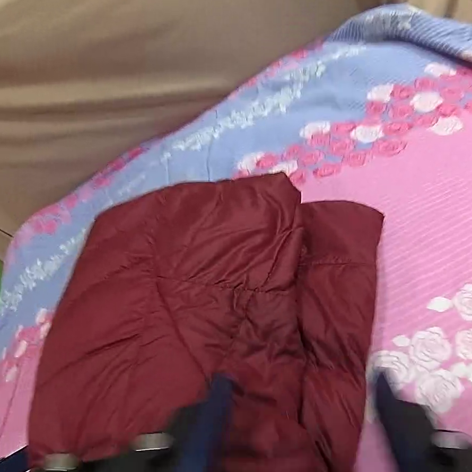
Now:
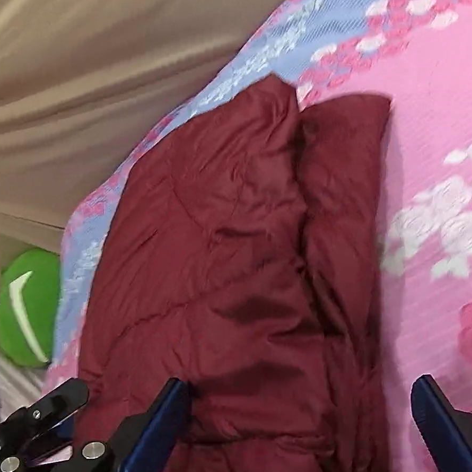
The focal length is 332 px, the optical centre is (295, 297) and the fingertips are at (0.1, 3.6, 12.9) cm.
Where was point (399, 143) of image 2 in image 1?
[385, 270]
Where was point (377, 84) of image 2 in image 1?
[369, 189]
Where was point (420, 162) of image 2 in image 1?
[405, 299]
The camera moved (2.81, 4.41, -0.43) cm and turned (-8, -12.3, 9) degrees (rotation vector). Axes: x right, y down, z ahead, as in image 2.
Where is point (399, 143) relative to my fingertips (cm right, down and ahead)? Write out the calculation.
Same point in image 1: (385, 270)
Lens distortion: too large to triangulate
Estimated depth ≈ 19.4 cm
Right of the camera ≈ 6.9 cm
Down from the camera ≈ -10.2 cm
Offset = (right, down, depth) − fingertips = (6.9, -10.2, 19.4) − (0.1, 3.6, 12.9) = (6.8, -13.8, 6.5) cm
Between the fingers? no
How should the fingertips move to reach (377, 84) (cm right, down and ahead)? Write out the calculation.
Same point in image 1: (369, 189)
Lens distortion: too large to triangulate
Estimated depth ≈ 24.7 cm
Right of the camera ≈ 7.4 cm
Down from the camera ≈ -19.2 cm
Offset = (right, down, depth) − fingertips = (7.4, -19.2, 24.7) − (0.1, 3.6, 12.9) = (7.3, -22.8, 11.8) cm
Between the fingers? no
